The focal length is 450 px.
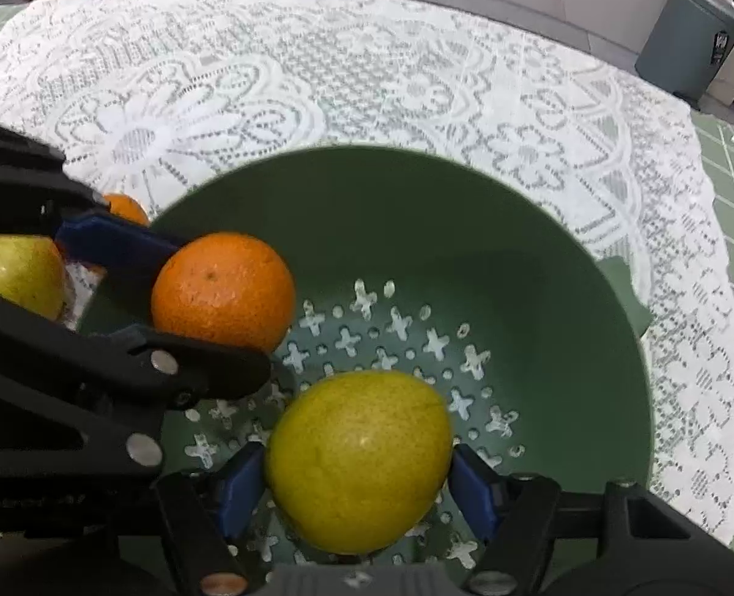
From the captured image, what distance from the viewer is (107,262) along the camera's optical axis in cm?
13.2

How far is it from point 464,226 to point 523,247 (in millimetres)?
26

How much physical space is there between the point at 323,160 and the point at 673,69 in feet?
4.829

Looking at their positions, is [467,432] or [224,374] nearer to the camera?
[224,374]

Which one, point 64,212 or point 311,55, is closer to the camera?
point 64,212

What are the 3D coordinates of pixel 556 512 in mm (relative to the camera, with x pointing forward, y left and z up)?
(81, -40, -43)

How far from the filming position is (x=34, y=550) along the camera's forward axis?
50mm

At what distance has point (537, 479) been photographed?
93mm

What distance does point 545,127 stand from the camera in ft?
1.051

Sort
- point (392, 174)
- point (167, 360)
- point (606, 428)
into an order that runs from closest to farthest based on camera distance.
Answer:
point (167, 360) < point (606, 428) < point (392, 174)

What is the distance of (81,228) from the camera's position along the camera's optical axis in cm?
11.7

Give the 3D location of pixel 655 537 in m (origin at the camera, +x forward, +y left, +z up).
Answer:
(0.066, -0.056, -0.044)

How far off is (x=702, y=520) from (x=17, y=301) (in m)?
0.385

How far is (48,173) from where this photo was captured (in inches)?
4.30

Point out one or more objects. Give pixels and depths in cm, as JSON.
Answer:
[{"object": "yellow-green pear", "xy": [360, 462], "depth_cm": 11.0}, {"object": "orange", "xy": [224, 291], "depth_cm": 13.0}]

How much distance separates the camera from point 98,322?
13.8 cm

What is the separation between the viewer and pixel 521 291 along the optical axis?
0.611ft

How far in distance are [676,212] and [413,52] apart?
0.253 m
